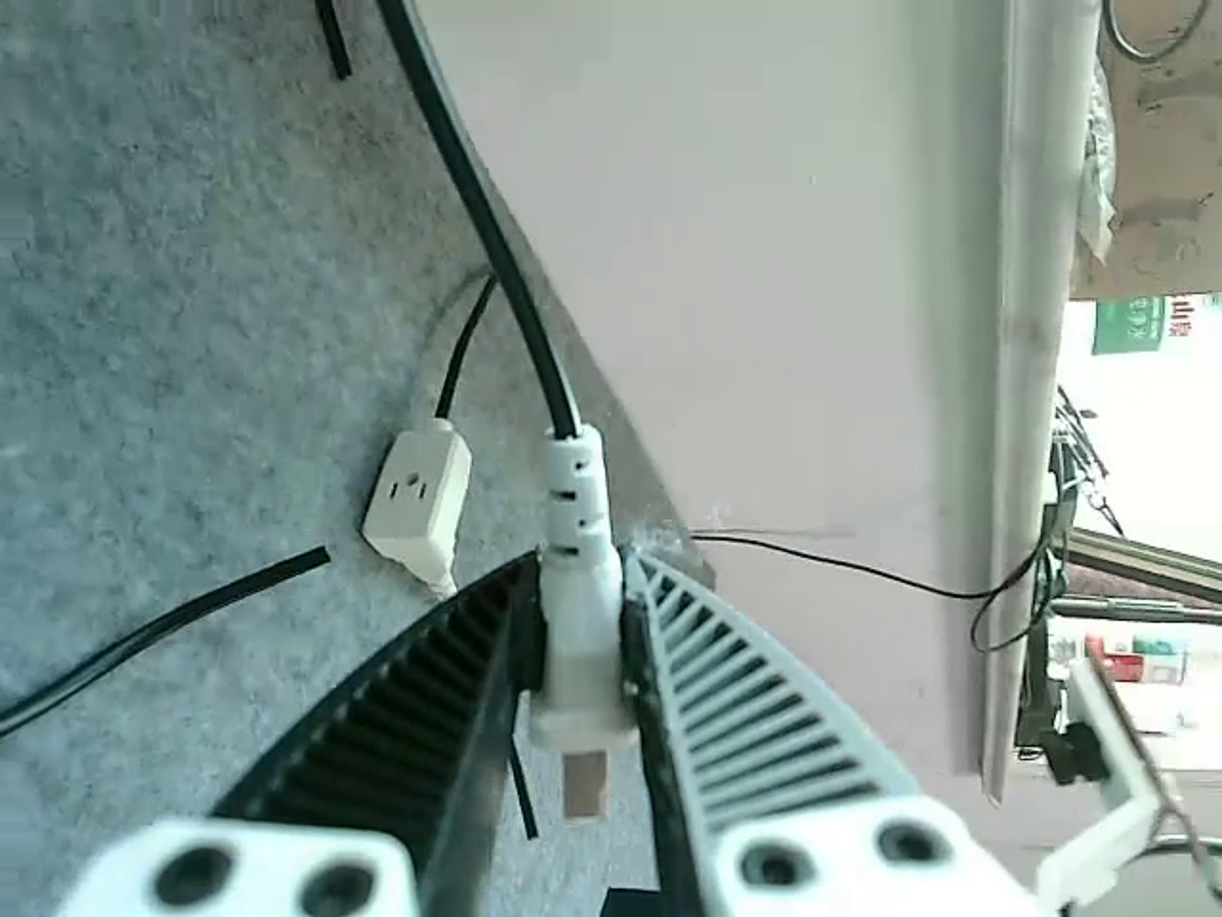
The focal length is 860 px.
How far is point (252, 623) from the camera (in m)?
0.279
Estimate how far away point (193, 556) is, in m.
0.259
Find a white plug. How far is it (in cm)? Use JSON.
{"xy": [417, 497], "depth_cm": 31.3}
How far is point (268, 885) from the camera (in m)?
0.070
